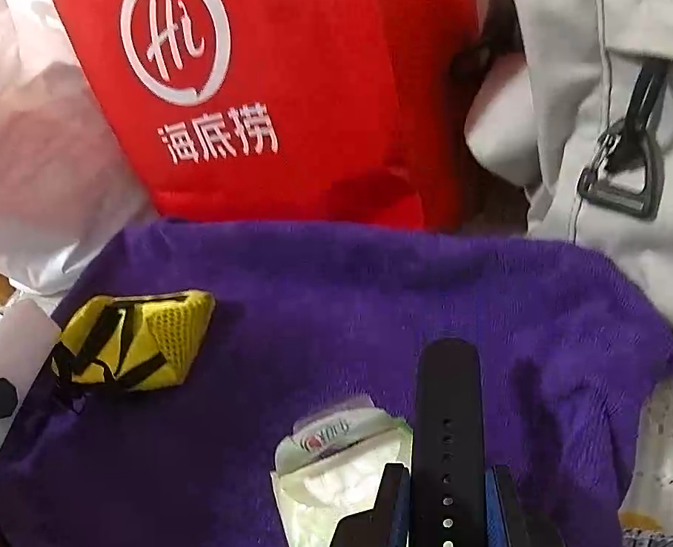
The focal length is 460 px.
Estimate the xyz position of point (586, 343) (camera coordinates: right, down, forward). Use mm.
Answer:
(87, 23, 142)

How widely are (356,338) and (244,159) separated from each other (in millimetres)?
115

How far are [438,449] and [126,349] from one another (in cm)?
18.8

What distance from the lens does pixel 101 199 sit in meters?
0.331

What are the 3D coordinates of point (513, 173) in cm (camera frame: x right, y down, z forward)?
(7.9, -4.9, 19.8)

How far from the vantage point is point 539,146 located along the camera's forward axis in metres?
0.177

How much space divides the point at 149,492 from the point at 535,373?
181 millimetres

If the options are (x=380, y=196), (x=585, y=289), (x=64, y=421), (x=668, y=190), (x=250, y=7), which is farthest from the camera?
(x=64, y=421)

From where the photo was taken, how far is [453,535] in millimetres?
92

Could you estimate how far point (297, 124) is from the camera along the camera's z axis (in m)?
0.211

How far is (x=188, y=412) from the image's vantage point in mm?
215

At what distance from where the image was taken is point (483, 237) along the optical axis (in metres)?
0.190

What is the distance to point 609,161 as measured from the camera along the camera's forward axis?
0.149 meters

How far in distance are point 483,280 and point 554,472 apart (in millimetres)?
92

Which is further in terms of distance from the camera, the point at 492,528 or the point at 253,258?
the point at 253,258

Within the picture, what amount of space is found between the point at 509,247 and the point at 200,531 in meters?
0.178

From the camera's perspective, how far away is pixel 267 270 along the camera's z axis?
0.256 m

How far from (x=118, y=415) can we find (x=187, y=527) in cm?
8.8

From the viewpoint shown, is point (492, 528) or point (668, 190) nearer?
point (492, 528)

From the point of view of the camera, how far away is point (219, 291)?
271 millimetres

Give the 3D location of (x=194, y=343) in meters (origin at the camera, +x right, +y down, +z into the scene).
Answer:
(-0.078, 0.034, 0.238)

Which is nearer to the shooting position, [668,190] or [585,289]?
[668,190]

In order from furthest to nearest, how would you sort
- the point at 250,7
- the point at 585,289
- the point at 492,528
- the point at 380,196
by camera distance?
the point at 380,196 > the point at 250,7 > the point at 585,289 > the point at 492,528
